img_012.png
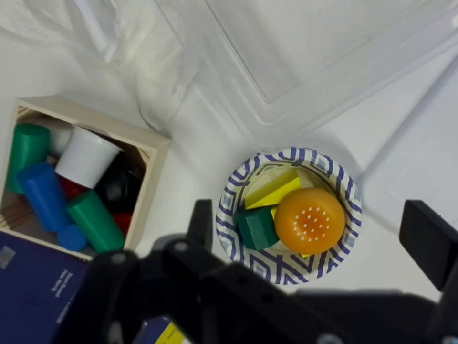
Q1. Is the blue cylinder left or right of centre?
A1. left

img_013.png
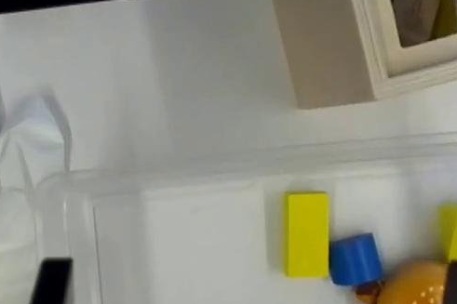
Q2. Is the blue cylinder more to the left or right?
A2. right

